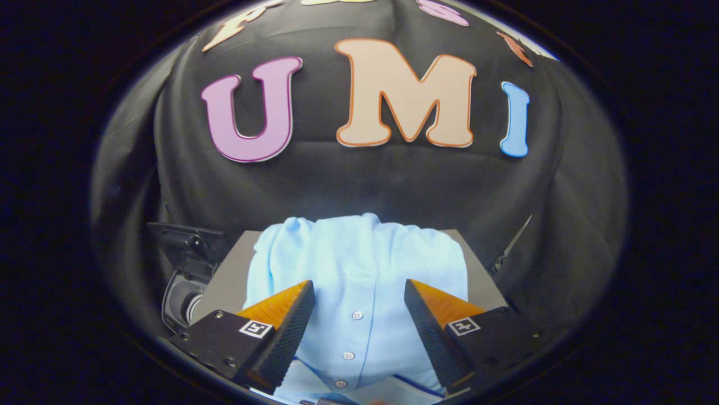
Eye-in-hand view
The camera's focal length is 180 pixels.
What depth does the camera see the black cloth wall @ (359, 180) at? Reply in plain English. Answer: Looking through the camera, the black cloth wall @ (359, 180) is about 42 cm away.
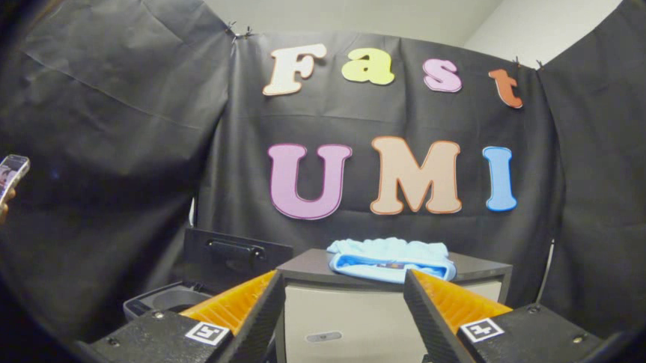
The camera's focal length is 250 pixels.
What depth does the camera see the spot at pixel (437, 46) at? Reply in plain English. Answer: Looking through the camera, the spot at pixel (437, 46) is about 94 cm away.
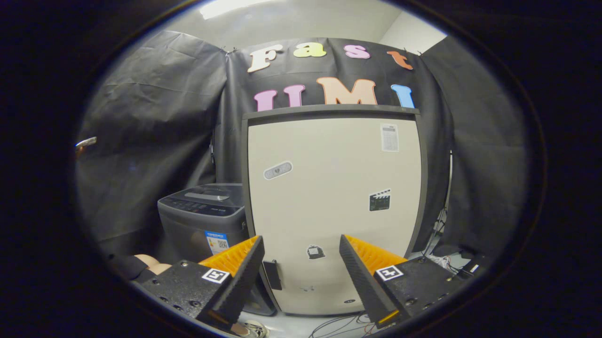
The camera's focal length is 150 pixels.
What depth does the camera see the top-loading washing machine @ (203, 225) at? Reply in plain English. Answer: Looking through the camera, the top-loading washing machine @ (203, 225) is about 28 cm away.
